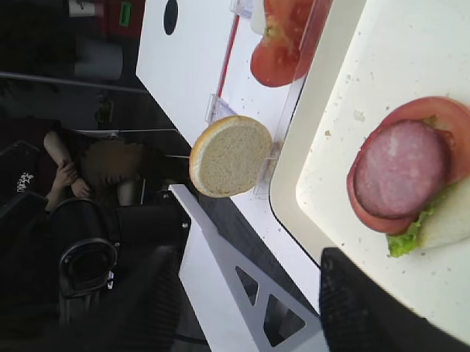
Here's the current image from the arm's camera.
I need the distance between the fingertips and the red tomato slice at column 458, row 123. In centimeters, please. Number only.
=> 14.9
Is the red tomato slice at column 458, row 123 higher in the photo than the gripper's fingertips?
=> yes
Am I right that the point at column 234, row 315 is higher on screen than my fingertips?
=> no
